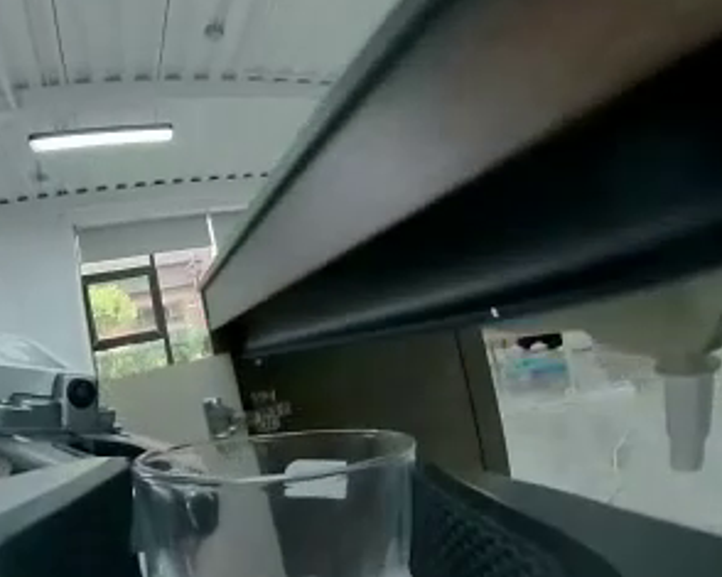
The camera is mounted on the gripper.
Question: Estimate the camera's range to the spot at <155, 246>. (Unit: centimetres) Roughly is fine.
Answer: Roughly 423 cm.

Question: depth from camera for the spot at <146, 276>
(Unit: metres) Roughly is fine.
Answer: Roughly 4.12 m.

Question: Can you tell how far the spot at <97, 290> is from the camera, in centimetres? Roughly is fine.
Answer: Roughly 376 cm.

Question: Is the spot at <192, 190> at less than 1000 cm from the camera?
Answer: Yes.

